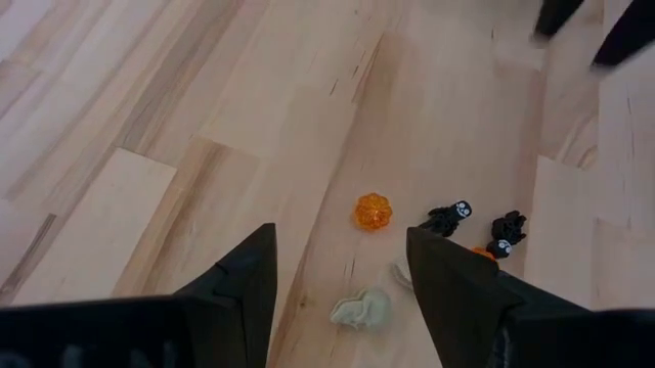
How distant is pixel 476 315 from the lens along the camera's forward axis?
0.071 metres

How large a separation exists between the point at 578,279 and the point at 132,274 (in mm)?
278

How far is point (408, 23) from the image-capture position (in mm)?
272

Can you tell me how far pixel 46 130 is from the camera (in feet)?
0.677

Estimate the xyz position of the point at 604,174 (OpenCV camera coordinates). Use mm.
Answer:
(207, -10, 247)

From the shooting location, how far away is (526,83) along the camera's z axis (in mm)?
267

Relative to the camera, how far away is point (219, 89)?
0.757 ft

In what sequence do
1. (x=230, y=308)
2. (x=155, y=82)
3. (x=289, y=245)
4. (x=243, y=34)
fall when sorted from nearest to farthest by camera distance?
1. (x=230, y=308)
2. (x=289, y=245)
3. (x=155, y=82)
4. (x=243, y=34)

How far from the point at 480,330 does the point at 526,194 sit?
19.7 centimetres

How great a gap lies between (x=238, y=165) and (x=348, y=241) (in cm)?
8.6

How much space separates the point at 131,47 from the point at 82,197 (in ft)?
0.368

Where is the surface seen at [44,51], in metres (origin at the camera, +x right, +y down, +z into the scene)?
(-0.194, -0.093, 0.224)

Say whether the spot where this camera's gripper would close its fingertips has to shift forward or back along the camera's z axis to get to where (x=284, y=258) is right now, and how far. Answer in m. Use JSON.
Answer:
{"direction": "forward", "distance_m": 0.090}

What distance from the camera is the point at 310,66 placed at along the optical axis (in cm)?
24.6

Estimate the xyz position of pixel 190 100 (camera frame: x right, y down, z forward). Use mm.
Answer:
(-95, -59, 225)

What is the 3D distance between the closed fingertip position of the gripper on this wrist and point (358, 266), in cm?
9.8

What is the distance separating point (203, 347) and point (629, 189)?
0.313 metres

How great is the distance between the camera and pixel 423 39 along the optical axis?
0.268 metres

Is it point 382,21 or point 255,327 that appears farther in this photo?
point 382,21

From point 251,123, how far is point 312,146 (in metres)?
0.045

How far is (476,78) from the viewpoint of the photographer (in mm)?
262

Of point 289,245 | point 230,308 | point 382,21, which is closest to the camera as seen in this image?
point 230,308

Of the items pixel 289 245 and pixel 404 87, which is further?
pixel 404 87

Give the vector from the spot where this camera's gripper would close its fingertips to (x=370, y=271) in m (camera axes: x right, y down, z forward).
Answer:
(0.015, 0.033, 0.093)

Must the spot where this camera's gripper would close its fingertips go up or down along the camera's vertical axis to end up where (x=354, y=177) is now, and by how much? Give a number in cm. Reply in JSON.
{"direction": "up", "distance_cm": 2.6}

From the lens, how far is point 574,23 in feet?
0.973

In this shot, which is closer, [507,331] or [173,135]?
[507,331]
